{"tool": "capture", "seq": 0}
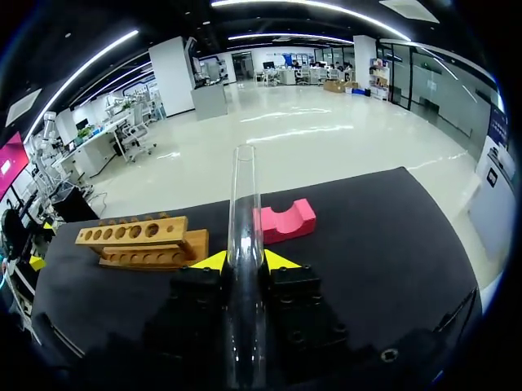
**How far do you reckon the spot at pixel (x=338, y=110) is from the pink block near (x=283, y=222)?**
3.82 meters

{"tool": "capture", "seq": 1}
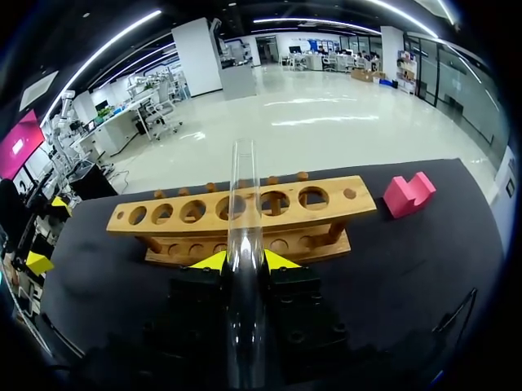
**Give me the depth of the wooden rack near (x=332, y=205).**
0.11 meters

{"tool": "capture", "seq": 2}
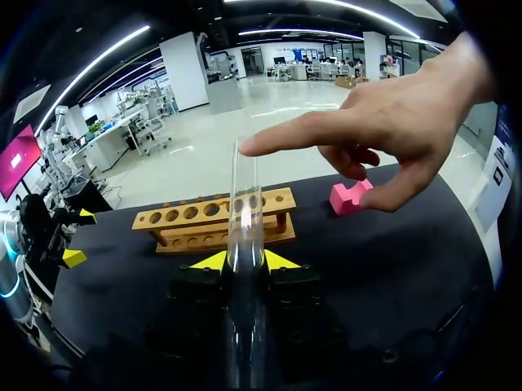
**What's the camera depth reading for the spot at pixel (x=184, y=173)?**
1.94 meters

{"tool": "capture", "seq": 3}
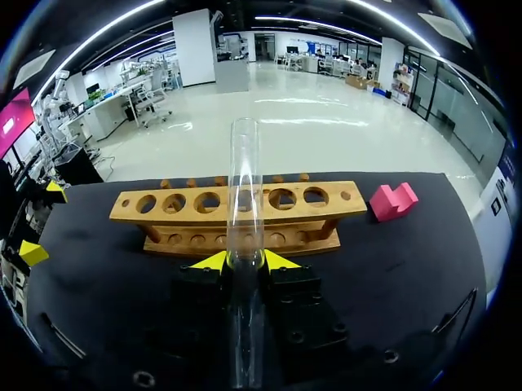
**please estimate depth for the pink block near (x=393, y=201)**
0.18 meters

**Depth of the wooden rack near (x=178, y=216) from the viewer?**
0.13 meters

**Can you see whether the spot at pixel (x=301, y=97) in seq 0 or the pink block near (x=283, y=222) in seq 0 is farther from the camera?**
The spot at pixel (x=301, y=97) in seq 0

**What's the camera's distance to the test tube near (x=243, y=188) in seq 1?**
0.12 meters

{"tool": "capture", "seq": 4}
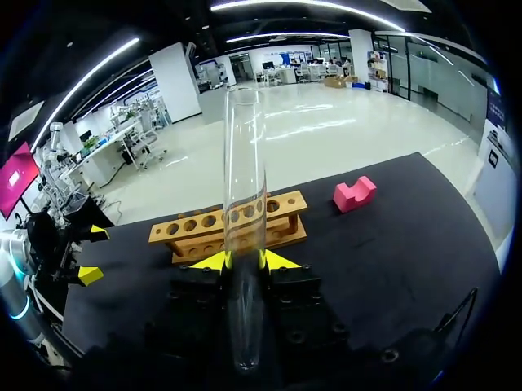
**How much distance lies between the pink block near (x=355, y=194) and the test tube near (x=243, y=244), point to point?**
0.28 meters

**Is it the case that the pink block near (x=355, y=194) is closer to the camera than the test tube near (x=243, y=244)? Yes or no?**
No

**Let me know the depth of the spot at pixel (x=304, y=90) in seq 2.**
4.02 meters

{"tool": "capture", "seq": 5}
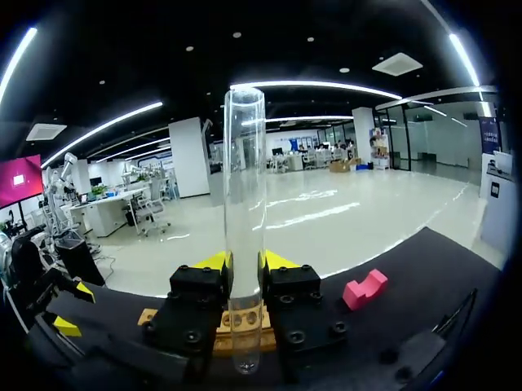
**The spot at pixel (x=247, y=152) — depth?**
0.09 meters

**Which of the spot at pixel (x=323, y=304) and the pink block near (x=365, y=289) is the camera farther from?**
The pink block near (x=365, y=289)

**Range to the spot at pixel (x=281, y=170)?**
5.74 meters

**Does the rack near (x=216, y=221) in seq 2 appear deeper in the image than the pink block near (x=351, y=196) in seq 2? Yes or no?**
No

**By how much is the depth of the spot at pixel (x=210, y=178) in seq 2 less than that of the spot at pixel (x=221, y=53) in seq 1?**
1.99 meters

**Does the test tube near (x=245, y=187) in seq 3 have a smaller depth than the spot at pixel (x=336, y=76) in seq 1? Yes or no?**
Yes

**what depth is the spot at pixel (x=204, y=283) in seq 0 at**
0.07 meters

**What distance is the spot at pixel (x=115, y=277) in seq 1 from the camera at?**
0.16 meters

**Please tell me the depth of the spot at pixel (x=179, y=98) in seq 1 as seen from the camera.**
4.21 meters

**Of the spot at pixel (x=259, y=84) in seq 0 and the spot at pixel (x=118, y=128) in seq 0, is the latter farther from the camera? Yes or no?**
No

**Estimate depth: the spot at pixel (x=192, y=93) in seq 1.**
4.12 meters

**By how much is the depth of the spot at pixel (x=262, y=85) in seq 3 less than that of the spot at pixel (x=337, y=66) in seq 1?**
1.02 meters

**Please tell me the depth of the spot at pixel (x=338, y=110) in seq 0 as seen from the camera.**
3.09 meters

